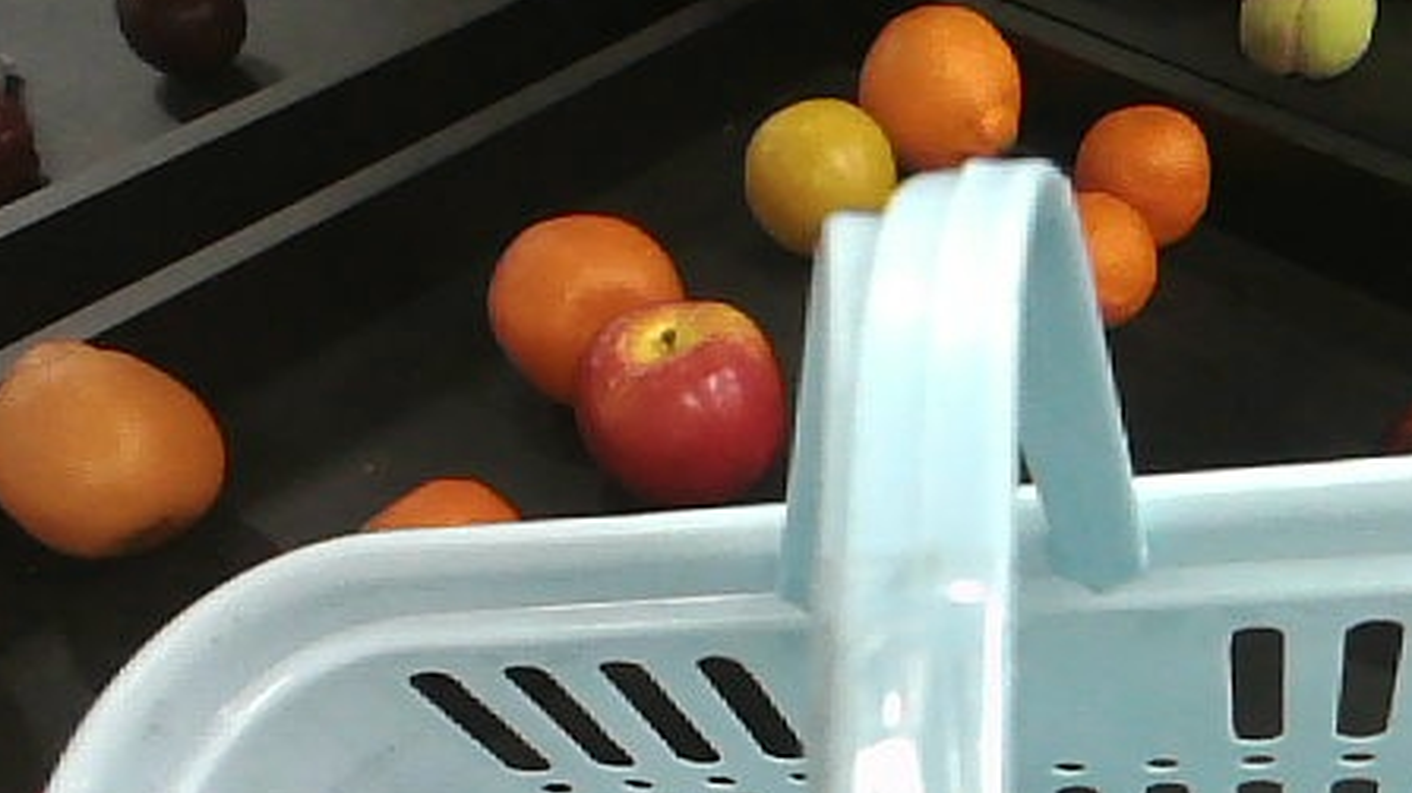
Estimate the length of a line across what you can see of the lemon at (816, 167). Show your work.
Actual span ≈ 7.8 cm
Opposite edges: (753, 209), (877, 127)
Span in the image = sqrt((877 - 753)^2 + (209 - 127)^2) = 149 px
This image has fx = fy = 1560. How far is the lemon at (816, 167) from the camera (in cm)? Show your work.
Distance = focal length * actual span / span in the image = 1560 * 7.8 / 149 = 81.7 cm
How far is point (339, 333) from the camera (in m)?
0.820
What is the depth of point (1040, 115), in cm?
91.8
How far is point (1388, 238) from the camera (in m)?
0.810
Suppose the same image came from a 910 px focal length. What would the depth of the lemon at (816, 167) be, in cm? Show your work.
Distance = focal length * actual span / span in the image = 910 * 7.8 / 149 = 47.6 cm
